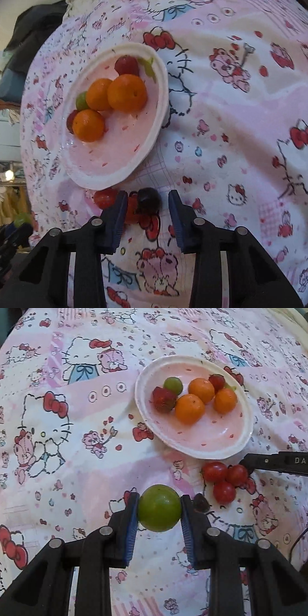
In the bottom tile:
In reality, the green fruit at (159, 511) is 2.8 cm wide.
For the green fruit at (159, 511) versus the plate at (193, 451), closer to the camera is the green fruit.
